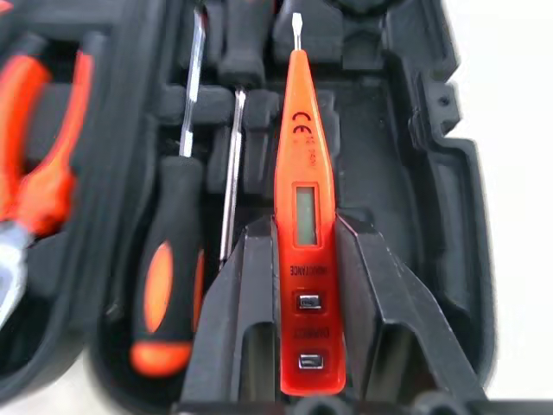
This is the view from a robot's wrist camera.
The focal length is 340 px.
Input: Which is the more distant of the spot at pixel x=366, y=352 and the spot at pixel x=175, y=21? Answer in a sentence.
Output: Out of the spot at pixel x=366, y=352 and the spot at pixel x=175, y=21, the one further from the camera is the spot at pixel x=175, y=21.
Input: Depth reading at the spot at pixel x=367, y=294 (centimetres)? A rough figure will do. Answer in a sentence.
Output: The camera is separated from the spot at pixel x=367, y=294 by 6 cm.
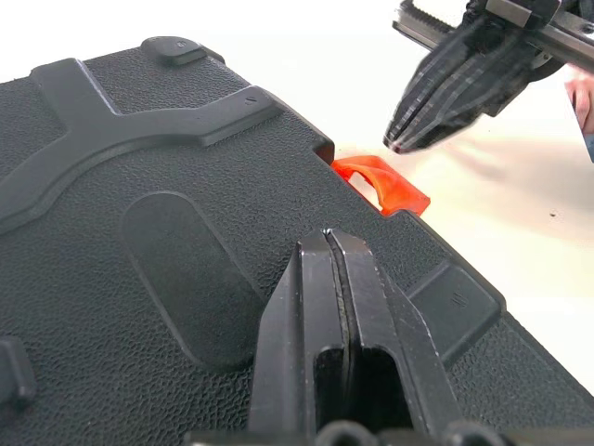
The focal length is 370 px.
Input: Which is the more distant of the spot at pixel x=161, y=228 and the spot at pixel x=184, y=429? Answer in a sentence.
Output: Out of the spot at pixel x=161, y=228 and the spot at pixel x=184, y=429, the one further from the camera is the spot at pixel x=161, y=228.
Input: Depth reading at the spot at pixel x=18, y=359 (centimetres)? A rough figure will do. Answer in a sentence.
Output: The camera is separated from the spot at pixel x=18, y=359 by 9 cm.
